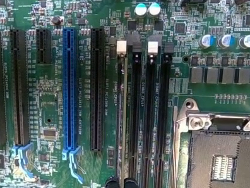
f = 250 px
> How far off is the ram at (120, 116) from whoever took this picture?
18.9cm.
> What's the distance between the ram at (120, 116) and the processor socket at (224, 166)?
8.7cm.
> How much distance separates the camera from the processor socket at (224, 166)?
19.0cm.
> Is distance camera to point (13, 151) smaller than 50cm? Return a boolean.
True
> Distance, point (82, 162) to point (87, 74)?
7.0cm.
